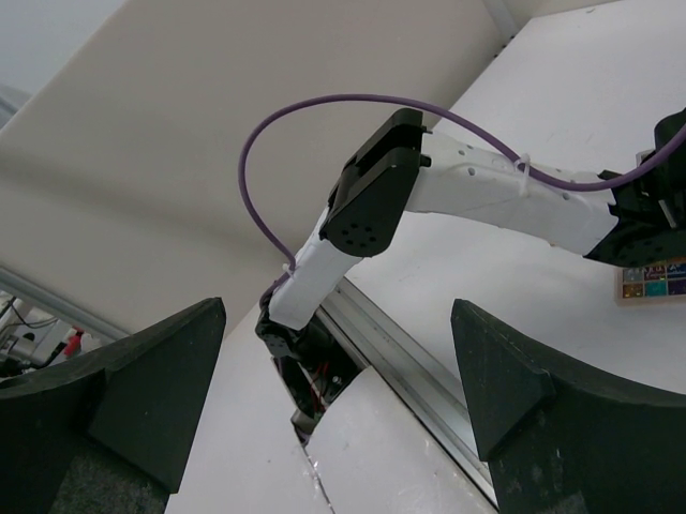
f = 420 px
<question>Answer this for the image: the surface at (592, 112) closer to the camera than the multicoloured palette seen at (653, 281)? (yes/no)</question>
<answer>No.</answer>
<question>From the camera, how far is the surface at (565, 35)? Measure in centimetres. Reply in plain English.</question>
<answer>From where the picture was taken, the surface at (565, 35) is about 78.7 centimetres away.</answer>
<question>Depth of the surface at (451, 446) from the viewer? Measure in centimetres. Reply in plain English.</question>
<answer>The distance between the lens and the surface at (451, 446) is 45.9 centimetres.</answer>
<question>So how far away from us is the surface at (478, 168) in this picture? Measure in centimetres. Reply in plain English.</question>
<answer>The distance from the camera to the surface at (478, 168) is 35.0 centimetres.</answer>
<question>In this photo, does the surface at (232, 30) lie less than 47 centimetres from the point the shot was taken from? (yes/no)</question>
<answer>No.</answer>
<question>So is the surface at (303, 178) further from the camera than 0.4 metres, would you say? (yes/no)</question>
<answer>Yes.</answer>
